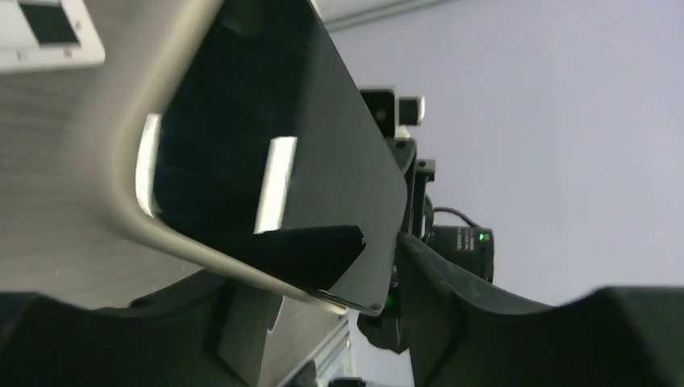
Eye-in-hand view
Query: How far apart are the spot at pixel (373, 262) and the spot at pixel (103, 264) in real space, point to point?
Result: roughly 0.301 m
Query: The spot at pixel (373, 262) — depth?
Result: The spot at pixel (373, 262) sits about 0.150 m away.
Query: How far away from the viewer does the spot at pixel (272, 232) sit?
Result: It's roughly 0.085 m from the lens.
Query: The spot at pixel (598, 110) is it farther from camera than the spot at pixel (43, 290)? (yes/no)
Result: yes
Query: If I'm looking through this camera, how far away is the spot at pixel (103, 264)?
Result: Looks like 0.327 m.
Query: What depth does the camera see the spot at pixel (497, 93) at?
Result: Somewhere near 0.734 m.
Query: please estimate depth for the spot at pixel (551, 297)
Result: Estimated at 0.707 m.
